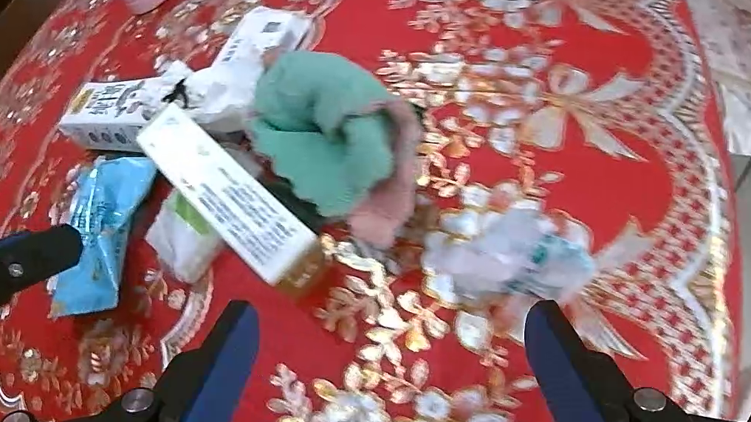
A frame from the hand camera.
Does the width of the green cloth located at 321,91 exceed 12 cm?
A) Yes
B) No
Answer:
B)
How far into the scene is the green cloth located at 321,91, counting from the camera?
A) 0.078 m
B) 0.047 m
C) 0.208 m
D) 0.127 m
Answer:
C)
